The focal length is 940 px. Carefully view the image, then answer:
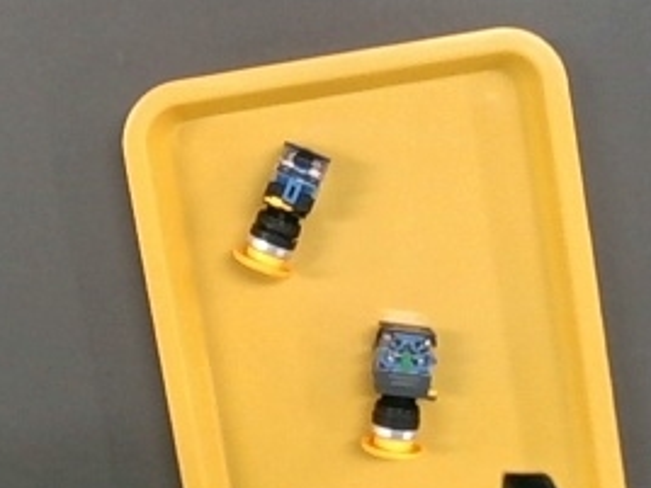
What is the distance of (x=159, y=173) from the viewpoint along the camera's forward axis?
0.570 metres

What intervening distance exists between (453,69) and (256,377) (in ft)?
0.751

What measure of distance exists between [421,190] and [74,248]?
222 millimetres

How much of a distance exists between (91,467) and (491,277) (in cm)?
28.4

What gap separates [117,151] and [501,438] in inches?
11.92

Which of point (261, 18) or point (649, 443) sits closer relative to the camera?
point (261, 18)

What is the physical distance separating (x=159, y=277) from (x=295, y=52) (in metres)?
0.162

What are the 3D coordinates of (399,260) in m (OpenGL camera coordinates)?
(0.046, -0.010, -0.595)

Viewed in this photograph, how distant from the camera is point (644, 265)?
60.0 cm

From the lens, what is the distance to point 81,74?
577 mm

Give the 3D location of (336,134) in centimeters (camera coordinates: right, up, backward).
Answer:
(0.6, 6.8, -58.3)

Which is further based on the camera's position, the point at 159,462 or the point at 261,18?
the point at 159,462

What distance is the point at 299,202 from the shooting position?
21.85 inches

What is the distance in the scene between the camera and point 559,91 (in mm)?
558

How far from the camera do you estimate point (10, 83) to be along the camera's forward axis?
57.7 centimetres

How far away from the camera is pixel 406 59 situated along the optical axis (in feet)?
1.834

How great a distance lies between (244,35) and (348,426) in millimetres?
256

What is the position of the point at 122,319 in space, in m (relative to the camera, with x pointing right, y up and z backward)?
(-0.130, -0.048, -0.599)

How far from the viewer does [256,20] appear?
57.5 cm

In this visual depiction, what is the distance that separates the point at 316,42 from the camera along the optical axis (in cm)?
57.7
